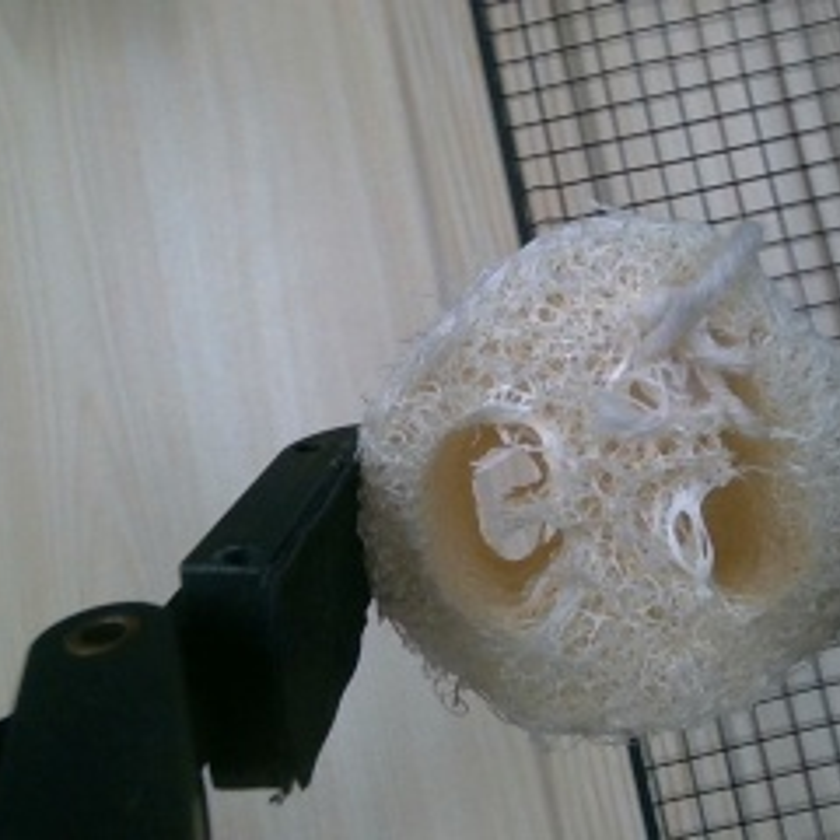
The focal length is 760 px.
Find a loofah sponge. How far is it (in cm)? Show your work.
Pixel: (628, 516)
Opposite edges: (407, 638), (825, 344)
Span in pixels = √((825 - 407)² + (638 - 344)²) = 511 px
True span ≈ 5.3 cm
Distance from the camera = focal length × true span / span in pixels = 760 × 5.3 / 511 = 7.9 cm
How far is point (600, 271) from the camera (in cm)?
7.3
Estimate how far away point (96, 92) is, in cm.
29.4
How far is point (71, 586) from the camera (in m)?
0.28
